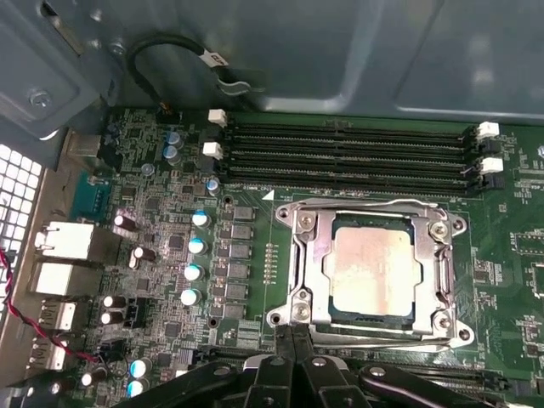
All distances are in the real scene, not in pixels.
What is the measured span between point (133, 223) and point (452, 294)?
0.564 feet

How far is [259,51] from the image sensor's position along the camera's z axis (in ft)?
0.527

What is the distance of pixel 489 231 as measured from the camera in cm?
17.9

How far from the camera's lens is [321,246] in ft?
0.575

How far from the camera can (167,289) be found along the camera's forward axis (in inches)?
7.06

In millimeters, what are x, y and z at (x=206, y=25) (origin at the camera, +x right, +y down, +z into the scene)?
(-28, -80, 147)

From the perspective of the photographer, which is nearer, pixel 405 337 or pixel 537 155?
pixel 405 337

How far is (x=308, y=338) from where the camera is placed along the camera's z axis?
0.138 m

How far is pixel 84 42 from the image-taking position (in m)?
0.141

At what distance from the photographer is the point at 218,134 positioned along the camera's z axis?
0.605 feet

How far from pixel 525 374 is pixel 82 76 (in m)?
0.246

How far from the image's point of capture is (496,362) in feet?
0.533

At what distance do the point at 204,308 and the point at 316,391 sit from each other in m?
0.097

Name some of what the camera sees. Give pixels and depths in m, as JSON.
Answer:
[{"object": "green motherboard", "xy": [171, 256], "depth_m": 0.184}, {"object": "cpu", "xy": [373, 268], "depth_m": 0.169}]

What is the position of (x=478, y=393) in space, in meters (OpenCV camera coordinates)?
(0.097, 0.087, 0.156)

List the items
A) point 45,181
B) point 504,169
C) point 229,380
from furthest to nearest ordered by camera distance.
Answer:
point 504,169
point 45,181
point 229,380

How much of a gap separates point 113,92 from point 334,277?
146mm

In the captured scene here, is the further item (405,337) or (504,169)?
(504,169)
